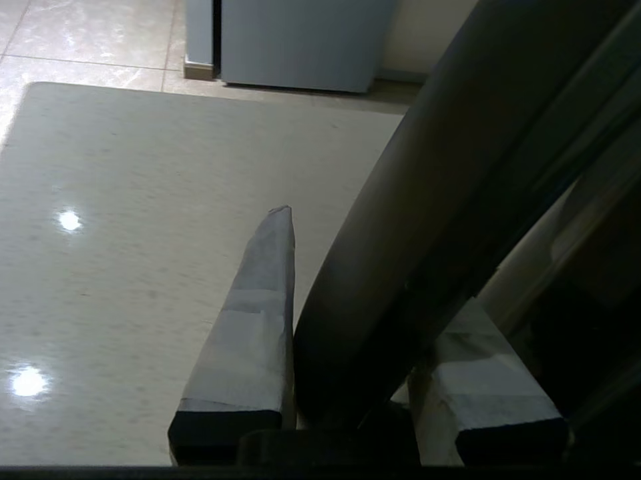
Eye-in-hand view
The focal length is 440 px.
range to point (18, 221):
337 mm
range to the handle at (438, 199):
73 mm
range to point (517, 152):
62 mm
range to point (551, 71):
59 mm
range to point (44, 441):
258 mm
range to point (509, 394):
79 mm
